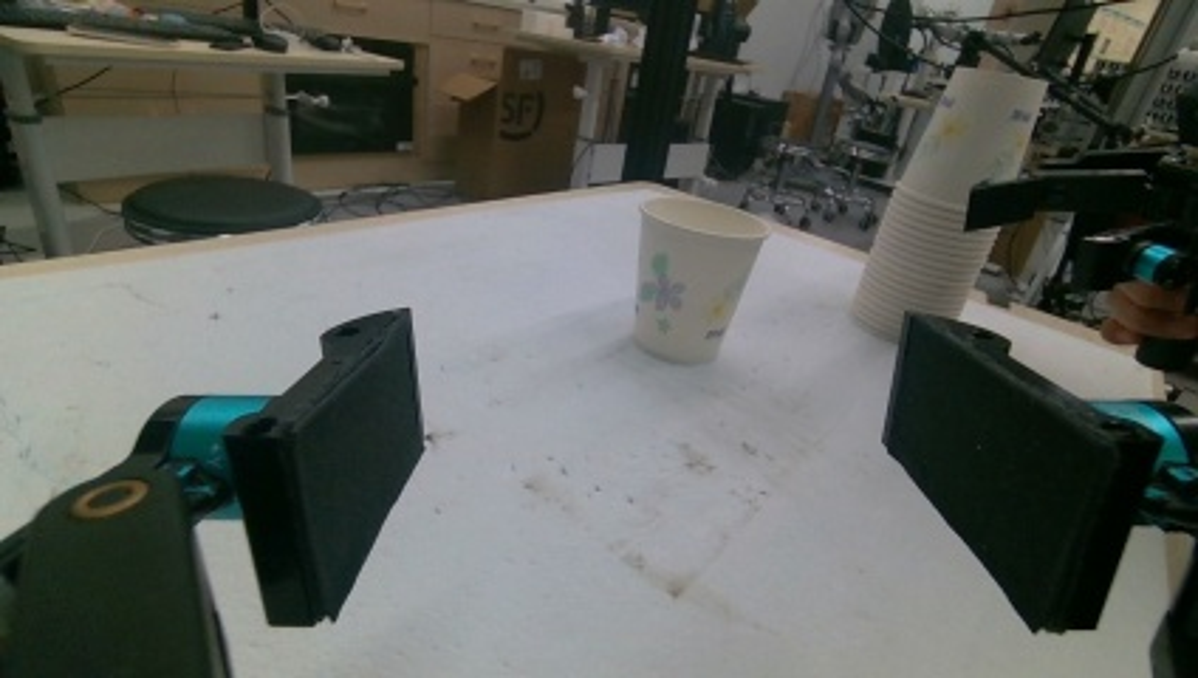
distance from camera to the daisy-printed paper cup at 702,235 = 0.314 metres
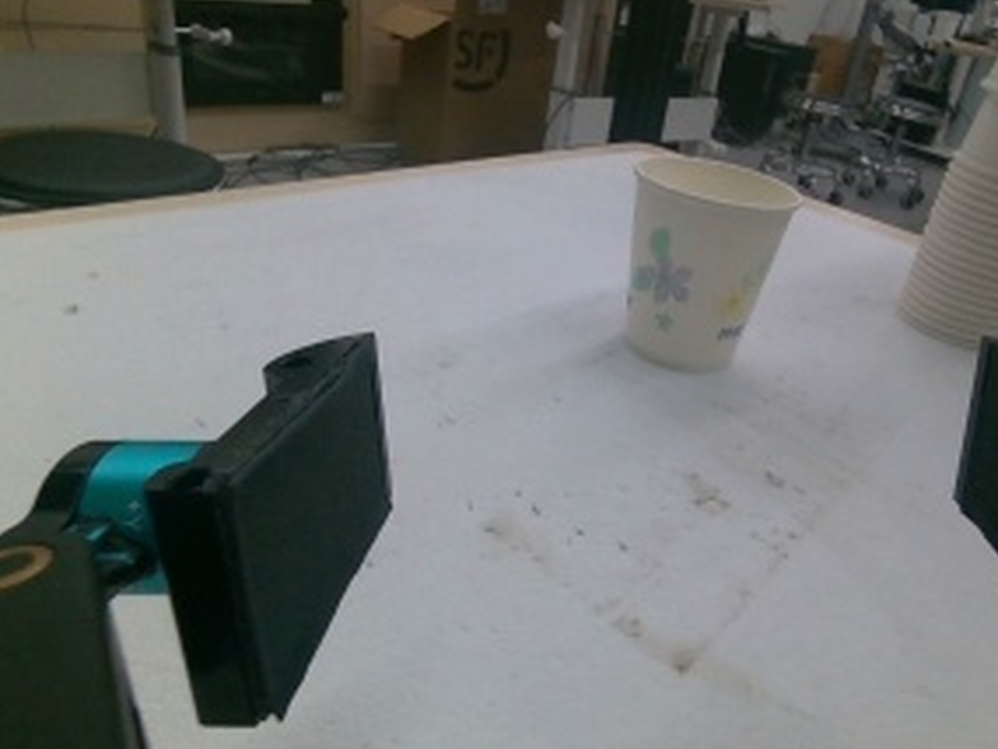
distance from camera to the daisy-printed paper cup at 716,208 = 0.300 metres
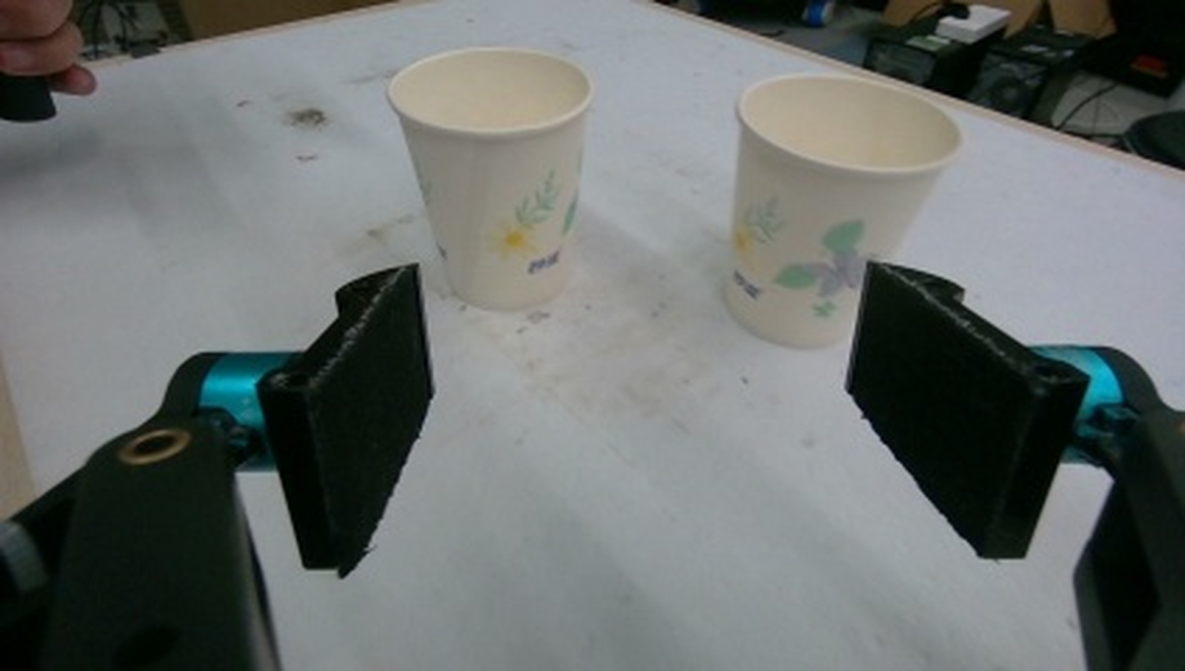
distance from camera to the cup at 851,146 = 0.229 metres
